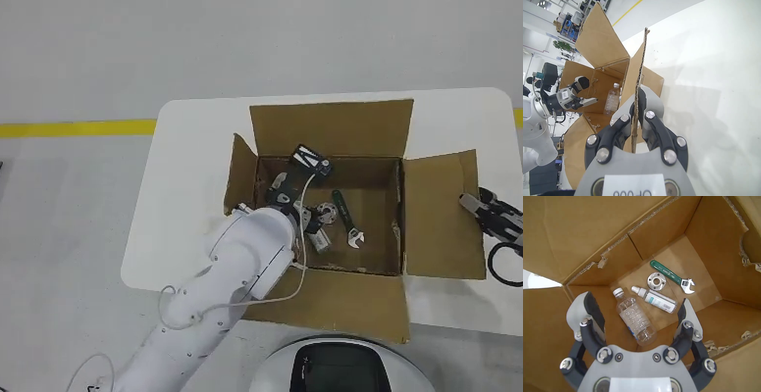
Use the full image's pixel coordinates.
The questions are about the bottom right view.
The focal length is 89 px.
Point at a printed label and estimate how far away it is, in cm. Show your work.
Location: (659, 300)
Endpoints: (647, 295), (674, 308)
Span in the image = √((674 - 647)² + (308 - 295)²) = 30 px
Real span ≈ 8.3 cm
Distance from the camera = focal length · real span / span in the image = 89 · 8.3 / 30 = 24.6 cm
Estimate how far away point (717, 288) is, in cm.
24.7
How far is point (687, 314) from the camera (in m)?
0.095
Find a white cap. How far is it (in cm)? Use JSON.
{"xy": [618, 291], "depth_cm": 26.8}
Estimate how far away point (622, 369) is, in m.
0.053
